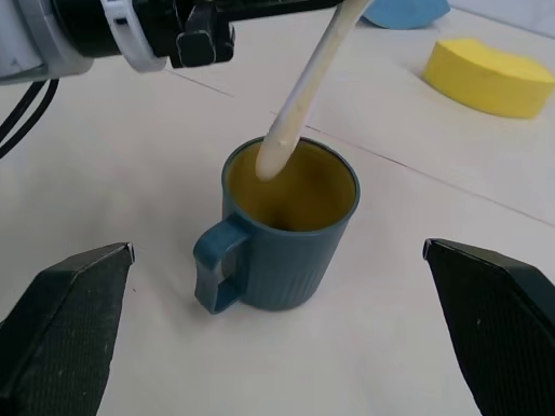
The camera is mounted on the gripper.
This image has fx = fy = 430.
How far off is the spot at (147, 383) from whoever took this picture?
23.8 cm, roughly.

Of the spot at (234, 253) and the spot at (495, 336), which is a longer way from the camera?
It would be the spot at (234, 253).

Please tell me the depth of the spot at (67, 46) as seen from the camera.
Close to 17.1 cm.

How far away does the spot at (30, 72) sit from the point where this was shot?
Maybe 17.2 cm.

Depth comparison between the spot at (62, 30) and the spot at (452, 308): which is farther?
It would be the spot at (62, 30).

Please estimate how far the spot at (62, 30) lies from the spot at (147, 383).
I get 18.6 cm.

